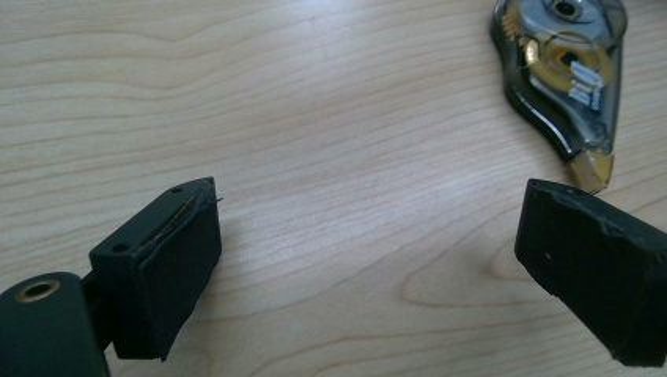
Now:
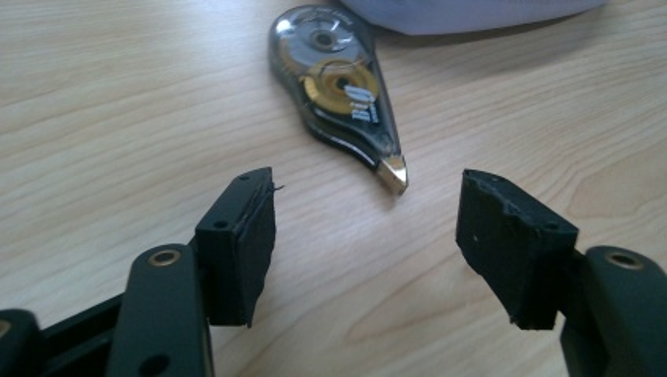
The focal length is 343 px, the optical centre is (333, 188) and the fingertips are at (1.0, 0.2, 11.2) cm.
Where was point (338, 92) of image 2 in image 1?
[562, 66]
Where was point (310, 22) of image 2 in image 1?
out of view
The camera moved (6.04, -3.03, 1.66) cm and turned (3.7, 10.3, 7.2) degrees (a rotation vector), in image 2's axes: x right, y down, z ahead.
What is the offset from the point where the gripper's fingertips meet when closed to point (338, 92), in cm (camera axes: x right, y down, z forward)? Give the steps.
Same point in image 1: (562, 66)
Lens distortion: small
With the camera's turn undone = (562, 66) rotated by (-3.7, -10.3, -7.2) degrees = (465, 79)
Parallax in x = 465 - 338 = 127 px
Pixels from centre = 465 - 333 = 132 px
Depth = (focal length * move right - pixels from centre * move ahead) / parallax = (343 * 6.04 - 132 * 1.66) / 127 = (2071.72 - 219.12) / 127 = 1852.6 / 127 = 14.6 cm
Right of the camera = (x - centre x) * depth / focal length = (338 - 333) * 14.6 / 343 = 0.2 cm
Down from the camera = (y - centre y) * depth / focal length = (92 - 188) * 14.6 / 343 = -4.1 cm
From the fingertips = (right, down, depth) - fingertips = (0.2, -4.1, 14.6) - (1.0, 0.2, 11.2) = (-0.8, -4.3, 3.4) cm
Between the fingers? no
